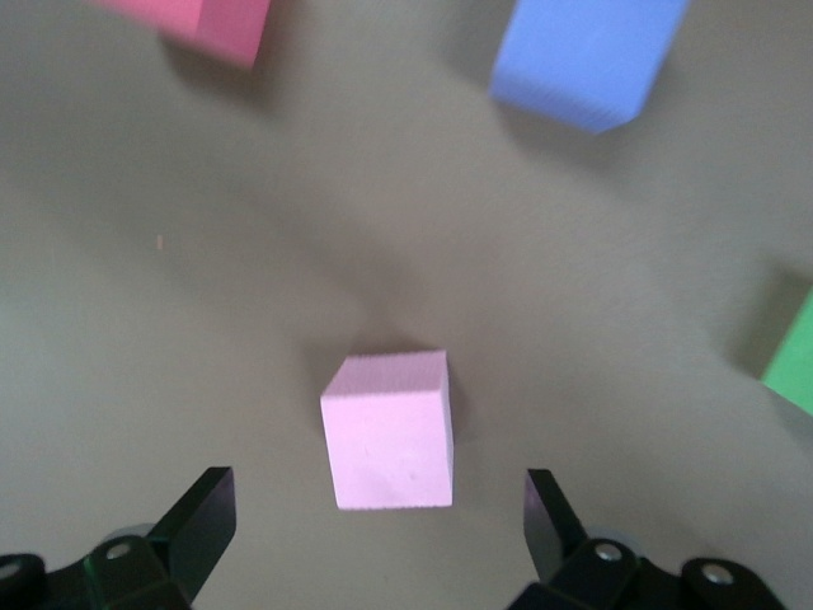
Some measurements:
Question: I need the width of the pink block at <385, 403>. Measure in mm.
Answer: 59 millimeters

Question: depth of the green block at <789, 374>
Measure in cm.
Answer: 25.6 centimeters

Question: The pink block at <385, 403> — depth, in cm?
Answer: 23.1 centimeters

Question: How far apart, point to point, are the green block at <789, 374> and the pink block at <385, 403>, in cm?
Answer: 21.3 centimeters

